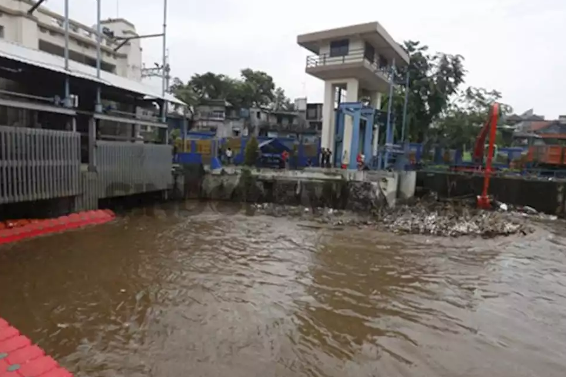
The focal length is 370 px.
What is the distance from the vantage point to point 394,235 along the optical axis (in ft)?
42.9

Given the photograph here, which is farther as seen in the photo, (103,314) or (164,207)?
(164,207)

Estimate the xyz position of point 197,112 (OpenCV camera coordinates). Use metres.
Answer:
(-9.21, -8.15, 39.70)

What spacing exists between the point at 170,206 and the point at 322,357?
43.6 ft

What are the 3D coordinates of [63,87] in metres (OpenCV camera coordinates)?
(-8.80, -4.04, 14.45)

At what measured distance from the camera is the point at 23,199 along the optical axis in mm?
9978

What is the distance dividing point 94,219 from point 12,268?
483cm

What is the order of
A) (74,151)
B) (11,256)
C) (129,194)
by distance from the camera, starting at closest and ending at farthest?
(11,256)
(74,151)
(129,194)

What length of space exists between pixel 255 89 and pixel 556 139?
32061 mm

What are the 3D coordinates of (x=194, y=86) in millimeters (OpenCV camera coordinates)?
(-11044, -12680, 46014)

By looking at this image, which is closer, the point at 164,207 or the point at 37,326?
the point at 37,326

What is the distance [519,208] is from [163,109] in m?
18.6

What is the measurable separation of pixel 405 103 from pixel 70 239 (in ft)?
67.7

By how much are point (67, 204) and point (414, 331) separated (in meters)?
11.0

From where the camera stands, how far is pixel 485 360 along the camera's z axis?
17.9ft

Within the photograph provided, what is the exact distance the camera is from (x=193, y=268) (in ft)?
28.4

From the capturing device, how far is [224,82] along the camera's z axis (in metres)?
44.4

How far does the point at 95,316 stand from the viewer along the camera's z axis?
590 cm

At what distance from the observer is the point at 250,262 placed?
940 centimetres

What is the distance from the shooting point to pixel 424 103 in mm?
26319

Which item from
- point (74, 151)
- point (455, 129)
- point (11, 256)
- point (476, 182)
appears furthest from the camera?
point (455, 129)

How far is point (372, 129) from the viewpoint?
22576mm

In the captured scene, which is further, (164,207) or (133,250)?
(164,207)
